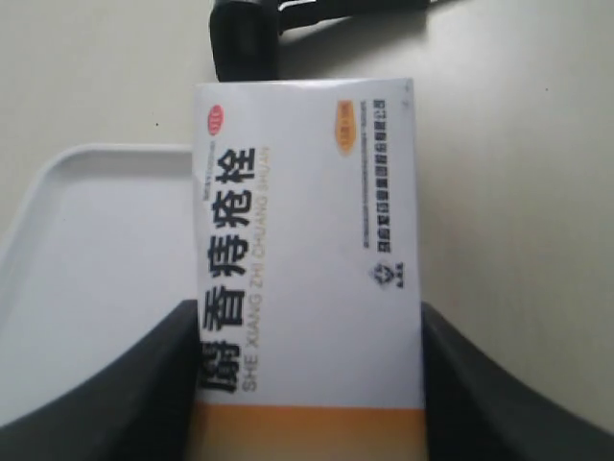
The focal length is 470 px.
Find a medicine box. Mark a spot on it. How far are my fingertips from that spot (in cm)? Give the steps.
Where the fingertips would meet: at (311, 335), depth ≈ 12.0 cm
Medicine box: at (305, 241), depth ≈ 11.1 cm
Ahead = object depth - fingertip depth = 11.1 - 12.0 = -0.9 cm
Right of the fingertips ≈ -0.2 cm
Down from the fingertips ≈ -2.4 cm
Straight-line distance = √(ahead² + right² + down²) = √((-0.9)² + (-0.2)² + (-2.4)²) = 2.6 cm
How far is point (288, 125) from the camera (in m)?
0.120
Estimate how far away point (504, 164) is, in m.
0.265
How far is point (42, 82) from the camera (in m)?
0.349
